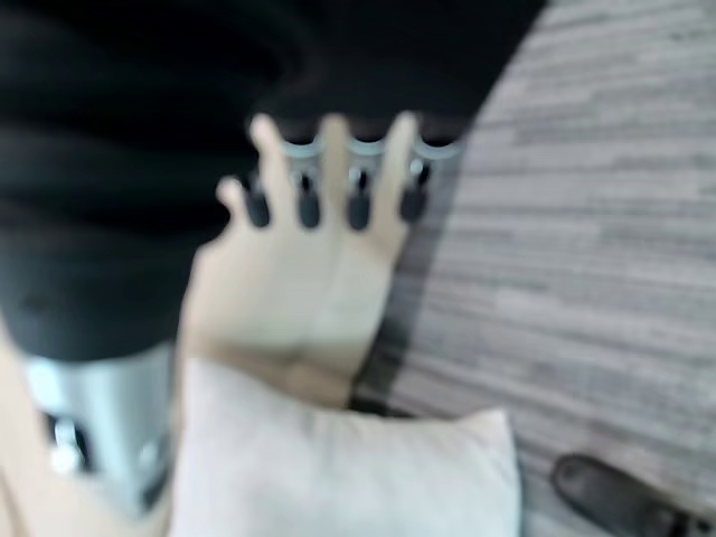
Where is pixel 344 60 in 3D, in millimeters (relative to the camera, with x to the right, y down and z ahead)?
(1, -45, 70)

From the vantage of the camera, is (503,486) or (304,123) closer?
(304,123)

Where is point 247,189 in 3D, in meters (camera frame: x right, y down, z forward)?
(-0.039, -0.040, 0.146)

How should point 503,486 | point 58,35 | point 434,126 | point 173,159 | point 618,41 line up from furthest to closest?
point 618,41 > point 503,486 > point 434,126 > point 173,159 > point 58,35

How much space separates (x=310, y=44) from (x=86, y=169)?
4.6 centimetres

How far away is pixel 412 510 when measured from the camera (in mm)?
367

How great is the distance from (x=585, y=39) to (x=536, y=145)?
23.2 cm

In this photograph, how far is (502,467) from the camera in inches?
17.13

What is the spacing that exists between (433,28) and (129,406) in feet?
0.416

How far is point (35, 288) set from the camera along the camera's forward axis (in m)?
0.080

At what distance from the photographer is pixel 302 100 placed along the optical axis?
7.9 cm

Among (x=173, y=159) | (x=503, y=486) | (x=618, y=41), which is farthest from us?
(x=618, y=41)

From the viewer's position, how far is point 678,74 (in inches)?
20.71

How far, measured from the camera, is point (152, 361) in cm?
10.7

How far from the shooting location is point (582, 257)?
1.681ft

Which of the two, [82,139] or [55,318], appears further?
[55,318]

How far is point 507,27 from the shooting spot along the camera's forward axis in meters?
0.068

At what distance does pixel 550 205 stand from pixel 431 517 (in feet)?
1.576

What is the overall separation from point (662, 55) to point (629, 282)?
389 mm

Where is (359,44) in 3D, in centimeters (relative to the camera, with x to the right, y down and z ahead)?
(0.4, -4.6, 6.8)

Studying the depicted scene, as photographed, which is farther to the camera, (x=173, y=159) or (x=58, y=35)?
(x=173, y=159)

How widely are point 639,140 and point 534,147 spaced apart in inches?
5.64

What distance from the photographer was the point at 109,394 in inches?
4.09
